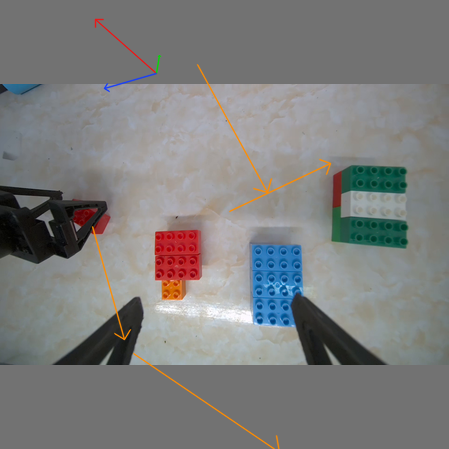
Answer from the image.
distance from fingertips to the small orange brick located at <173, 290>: 16.6 cm
